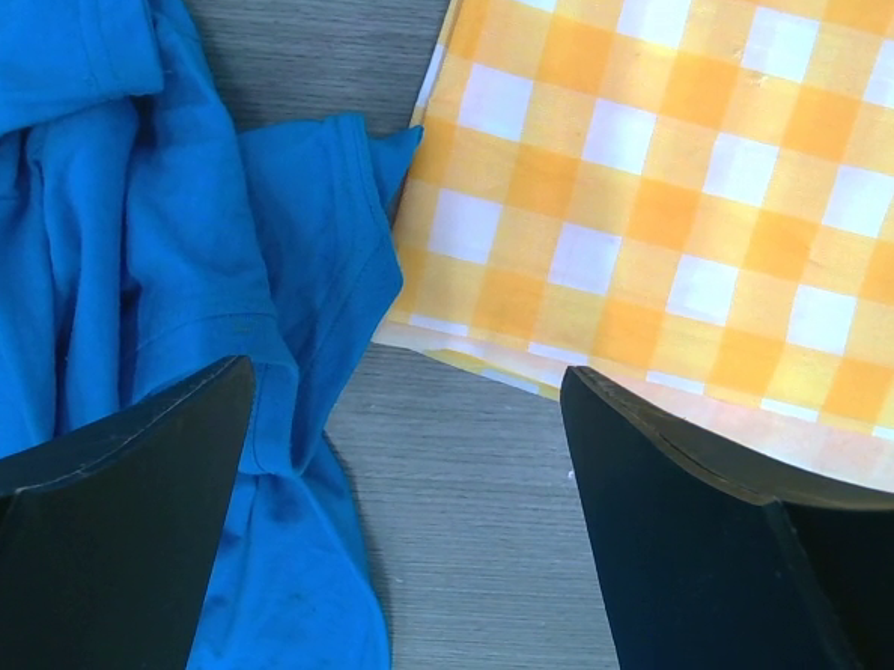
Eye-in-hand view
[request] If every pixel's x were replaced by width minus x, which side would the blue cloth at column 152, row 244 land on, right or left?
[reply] right
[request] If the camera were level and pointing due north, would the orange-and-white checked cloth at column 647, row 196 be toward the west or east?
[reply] east
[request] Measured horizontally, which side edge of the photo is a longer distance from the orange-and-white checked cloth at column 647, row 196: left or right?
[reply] left
